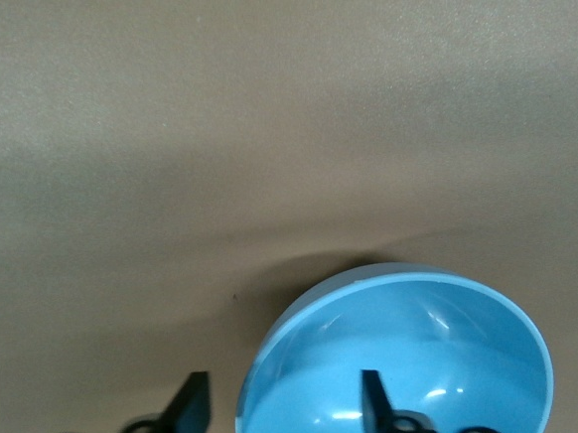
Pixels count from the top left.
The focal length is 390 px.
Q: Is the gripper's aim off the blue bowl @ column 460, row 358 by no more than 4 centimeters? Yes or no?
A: No
